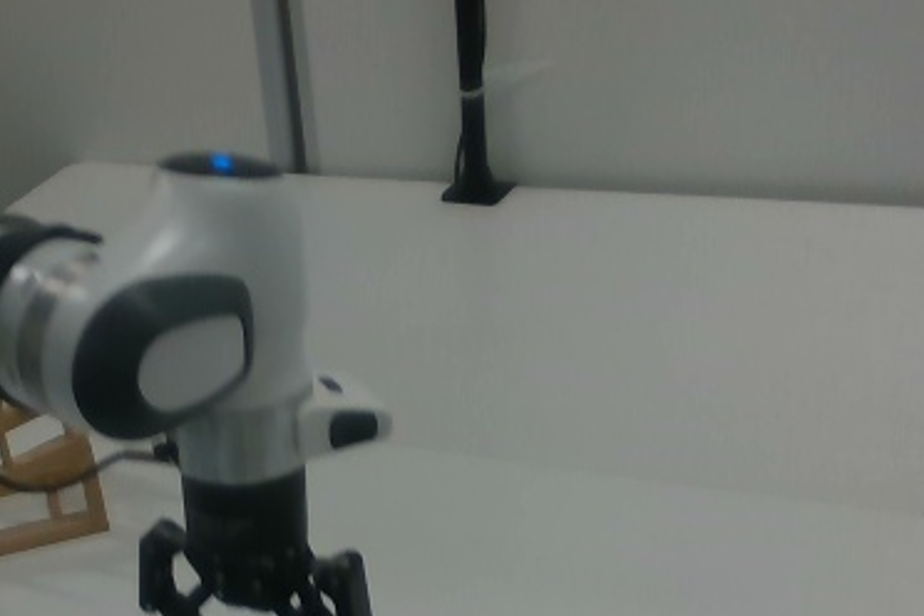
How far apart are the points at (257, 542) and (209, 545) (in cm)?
2.9
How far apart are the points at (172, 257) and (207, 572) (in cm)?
23.9
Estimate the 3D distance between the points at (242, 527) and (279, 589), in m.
0.06
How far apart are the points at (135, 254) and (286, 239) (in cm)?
9.2
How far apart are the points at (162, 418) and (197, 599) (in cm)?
20.0
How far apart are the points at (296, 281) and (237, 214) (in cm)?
5.9
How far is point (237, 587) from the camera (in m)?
0.93
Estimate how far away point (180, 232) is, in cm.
76.7
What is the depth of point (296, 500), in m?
0.89
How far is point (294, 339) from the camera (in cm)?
83.8
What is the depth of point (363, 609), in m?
0.92
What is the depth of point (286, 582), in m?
0.91
